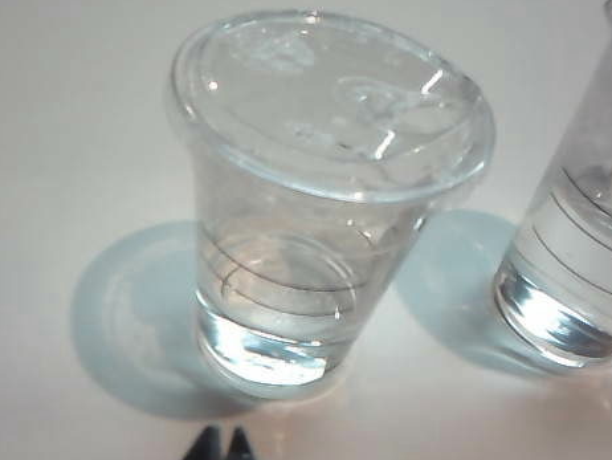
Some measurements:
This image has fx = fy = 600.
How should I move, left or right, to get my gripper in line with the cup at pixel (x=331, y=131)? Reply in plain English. To reach the cup at pixel (x=331, y=131), the hand has to go right.
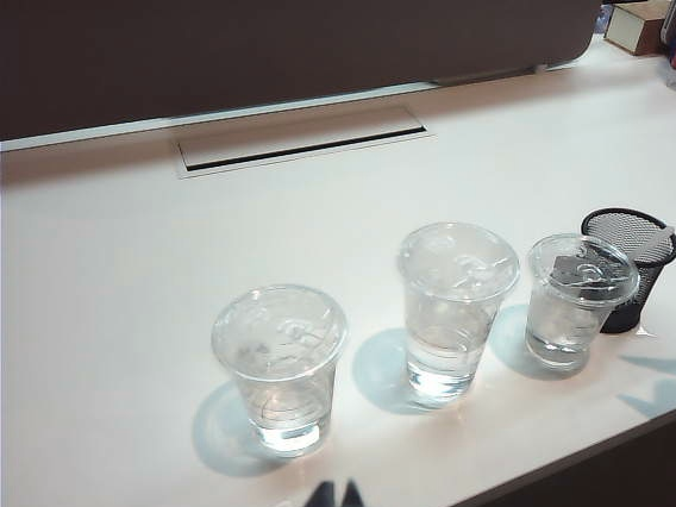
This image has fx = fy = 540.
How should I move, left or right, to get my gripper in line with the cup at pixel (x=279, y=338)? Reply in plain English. To reach the cup at pixel (x=279, y=338), the hand has to go left.
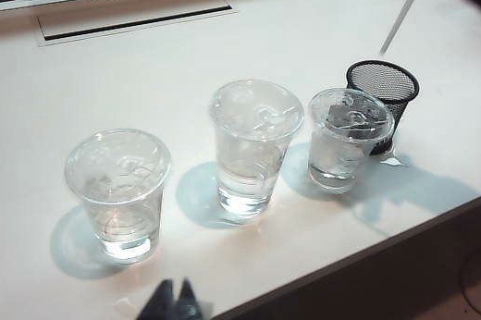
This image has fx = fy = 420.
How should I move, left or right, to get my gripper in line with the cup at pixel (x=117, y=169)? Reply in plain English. To reach the cup at pixel (x=117, y=169), the hand has to go left.
